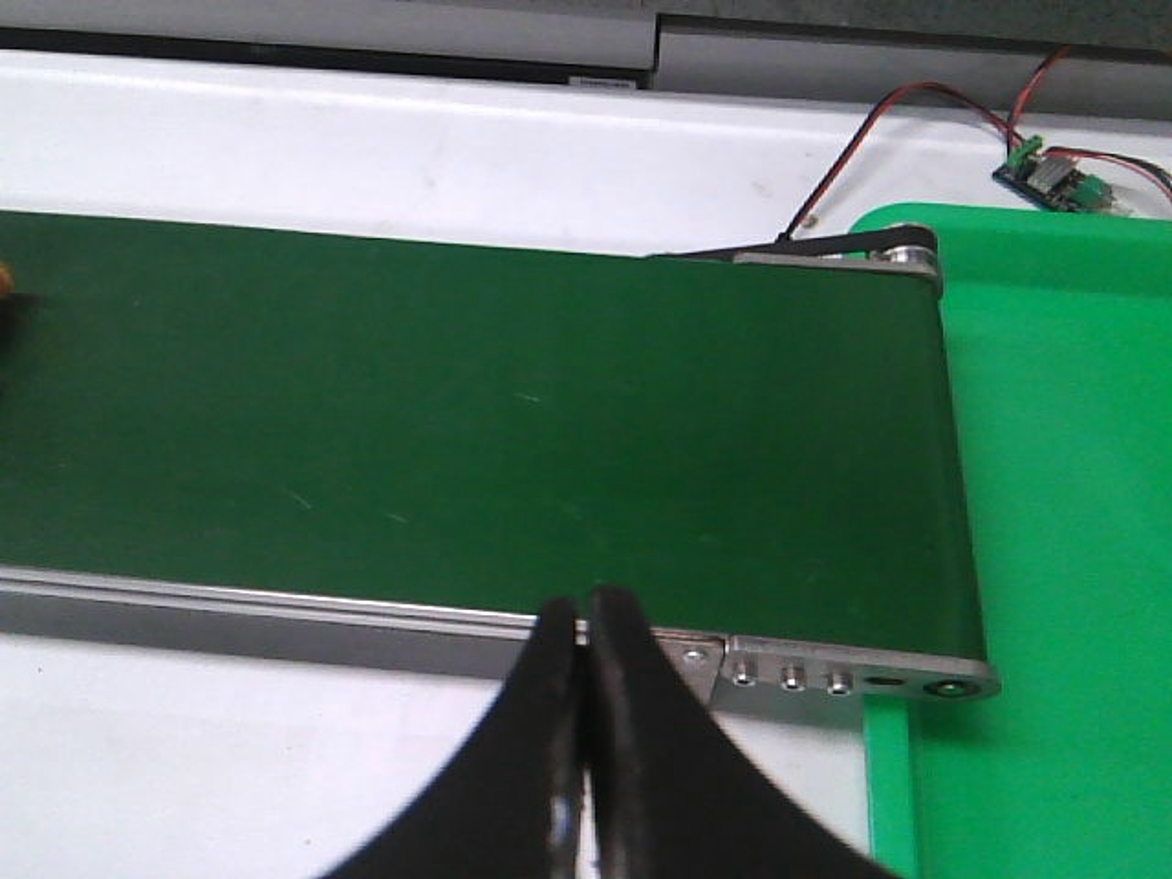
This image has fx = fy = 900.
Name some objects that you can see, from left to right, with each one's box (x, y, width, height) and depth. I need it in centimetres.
dark green board: [0, 214, 983, 445]; 30.4 cm
green plastic tray: [859, 205, 313, 674]; 41.0 cm
small green circuit board: [993, 136, 122, 76]; 45.0 cm

